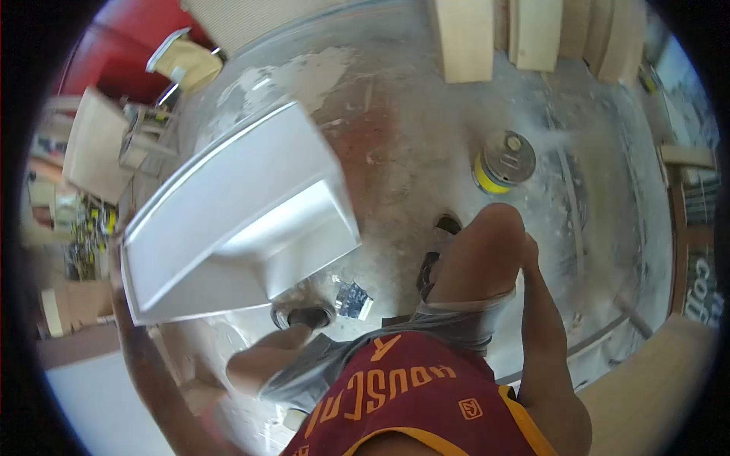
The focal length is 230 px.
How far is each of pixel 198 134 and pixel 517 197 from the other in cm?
170.4

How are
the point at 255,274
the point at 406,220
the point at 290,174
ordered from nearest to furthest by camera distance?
the point at 290,174
the point at 255,274
the point at 406,220

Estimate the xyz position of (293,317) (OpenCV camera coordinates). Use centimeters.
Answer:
(-30.0, 28.2, 76.5)

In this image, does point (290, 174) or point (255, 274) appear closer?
point (290, 174)

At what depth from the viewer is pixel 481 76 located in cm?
67.4

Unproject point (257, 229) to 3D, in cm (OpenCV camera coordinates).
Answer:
(-36.0, -2.6, 63.5)

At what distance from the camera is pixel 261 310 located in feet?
2.900

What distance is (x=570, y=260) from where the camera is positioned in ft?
2.209

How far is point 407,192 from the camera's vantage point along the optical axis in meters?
0.797

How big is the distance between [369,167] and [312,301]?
21.70 inches

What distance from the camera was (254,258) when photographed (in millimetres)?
648

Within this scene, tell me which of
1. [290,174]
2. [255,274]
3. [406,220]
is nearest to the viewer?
[290,174]

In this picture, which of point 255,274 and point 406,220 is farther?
point 406,220

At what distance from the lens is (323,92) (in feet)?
2.811

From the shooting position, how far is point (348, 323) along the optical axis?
2.725 feet

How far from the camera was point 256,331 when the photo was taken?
0.906 meters

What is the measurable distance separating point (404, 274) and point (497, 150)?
1.650 feet

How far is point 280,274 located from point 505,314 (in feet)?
2.543

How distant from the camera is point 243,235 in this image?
595 millimetres

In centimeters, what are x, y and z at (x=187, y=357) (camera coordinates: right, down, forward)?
(-130.6, 82.0, 104.5)

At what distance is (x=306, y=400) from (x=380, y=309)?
45.6 cm

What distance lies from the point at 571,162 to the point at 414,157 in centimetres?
69.2
